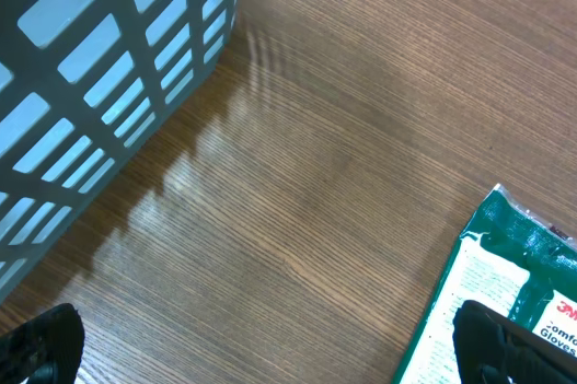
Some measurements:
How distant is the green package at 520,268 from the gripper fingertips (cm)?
24.5 cm.

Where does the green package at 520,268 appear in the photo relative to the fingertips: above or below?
Above.

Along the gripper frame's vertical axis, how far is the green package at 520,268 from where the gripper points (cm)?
Down 8.7 cm.

